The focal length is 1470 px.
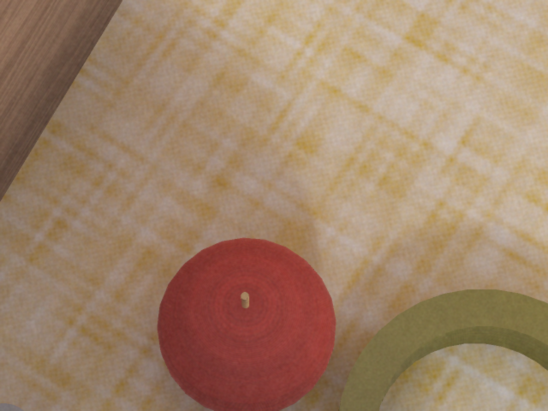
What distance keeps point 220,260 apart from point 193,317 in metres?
0.021

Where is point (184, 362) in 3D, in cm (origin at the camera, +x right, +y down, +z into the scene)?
(-2.9, 5.2, 48.4)

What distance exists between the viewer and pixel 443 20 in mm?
576

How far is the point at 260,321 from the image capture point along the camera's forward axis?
18.77 inches

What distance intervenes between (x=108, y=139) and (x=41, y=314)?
7.2cm

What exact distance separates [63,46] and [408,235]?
0.145 meters

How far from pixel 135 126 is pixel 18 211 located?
0.180ft

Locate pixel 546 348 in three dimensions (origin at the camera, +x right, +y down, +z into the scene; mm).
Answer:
(95, 49, 510)

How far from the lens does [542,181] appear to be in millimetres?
553

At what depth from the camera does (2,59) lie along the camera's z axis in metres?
0.489

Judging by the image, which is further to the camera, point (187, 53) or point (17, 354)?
point (187, 53)

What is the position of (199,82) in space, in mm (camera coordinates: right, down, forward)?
(-29, -47, 567)

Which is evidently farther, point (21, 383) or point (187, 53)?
point (187, 53)

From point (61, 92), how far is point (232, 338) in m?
0.137

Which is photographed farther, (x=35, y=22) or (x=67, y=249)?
(x=67, y=249)

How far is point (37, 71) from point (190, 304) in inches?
4.21

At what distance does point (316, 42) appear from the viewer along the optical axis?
57.3 cm

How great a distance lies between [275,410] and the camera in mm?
495

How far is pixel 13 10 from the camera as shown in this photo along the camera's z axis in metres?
0.478

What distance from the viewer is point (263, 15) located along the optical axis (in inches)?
22.69

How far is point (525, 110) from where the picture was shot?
563mm
